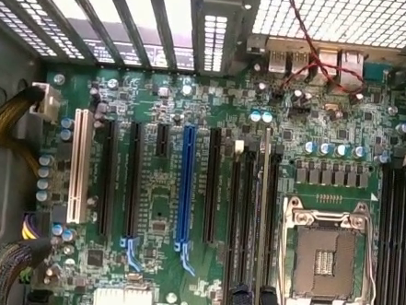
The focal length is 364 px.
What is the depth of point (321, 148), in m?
0.29
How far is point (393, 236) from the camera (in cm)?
29.4
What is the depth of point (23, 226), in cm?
25.0
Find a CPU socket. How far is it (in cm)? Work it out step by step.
Position in the image: (326, 258)
Endpoints: (280, 254), (372, 257)
Size in pixels = √((372 - 280)² + (257 - 254)²) = 92 px
Real size ≈ 7.6 cm
Distance from the camera = focal length · real size / size in pixels = 364 · 7.6 / 92 = 30.1 cm
